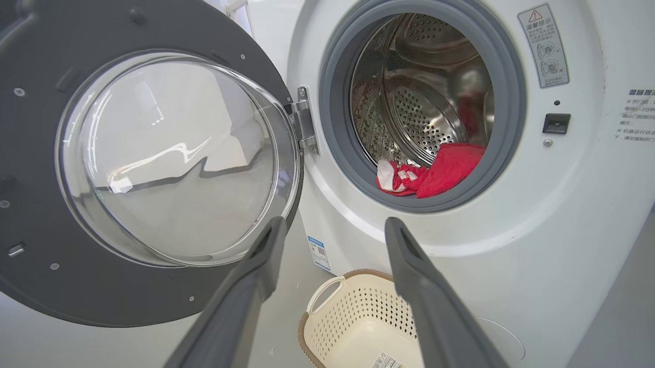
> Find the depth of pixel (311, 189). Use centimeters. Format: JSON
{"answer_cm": 61.3}
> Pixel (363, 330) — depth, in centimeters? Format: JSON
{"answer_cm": 60.0}
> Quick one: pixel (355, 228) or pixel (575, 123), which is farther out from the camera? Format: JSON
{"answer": "pixel (355, 228)"}
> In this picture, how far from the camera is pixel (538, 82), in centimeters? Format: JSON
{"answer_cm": 26.1}
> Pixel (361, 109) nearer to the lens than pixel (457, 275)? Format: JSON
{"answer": false}
